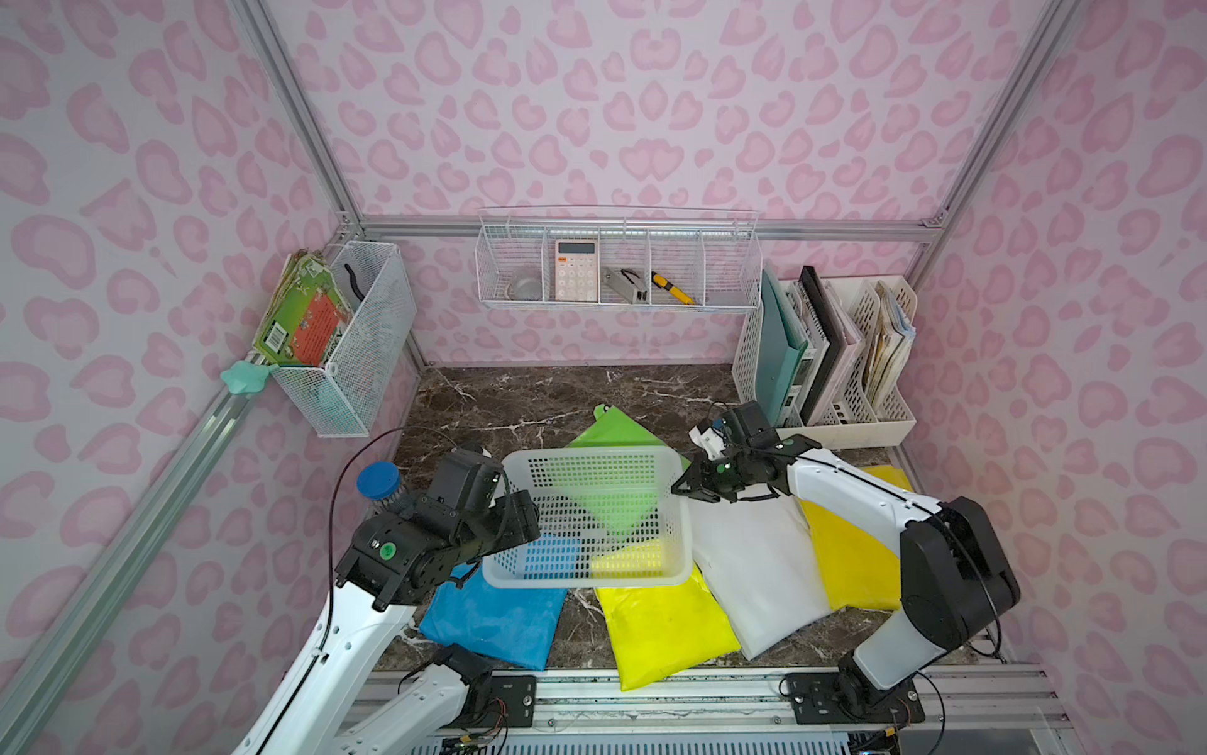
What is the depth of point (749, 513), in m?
0.92
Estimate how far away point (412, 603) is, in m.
0.44
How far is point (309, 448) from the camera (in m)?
0.85
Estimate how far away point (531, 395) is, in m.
1.17
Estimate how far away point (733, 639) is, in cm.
78.5
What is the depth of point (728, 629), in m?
0.79
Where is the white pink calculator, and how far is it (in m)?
(576, 265), 0.966 m
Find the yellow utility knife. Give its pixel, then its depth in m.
(657, 279), 1.007 m
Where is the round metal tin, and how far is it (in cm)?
(521, 288), 95.3 cm
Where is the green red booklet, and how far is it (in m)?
(308, 309), 0.745 m
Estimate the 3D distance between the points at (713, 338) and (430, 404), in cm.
73.1
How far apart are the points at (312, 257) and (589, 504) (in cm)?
63.5
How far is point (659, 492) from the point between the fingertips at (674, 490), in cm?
9.1
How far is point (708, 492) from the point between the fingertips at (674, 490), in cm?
10.0
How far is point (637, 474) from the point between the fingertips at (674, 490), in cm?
10.5
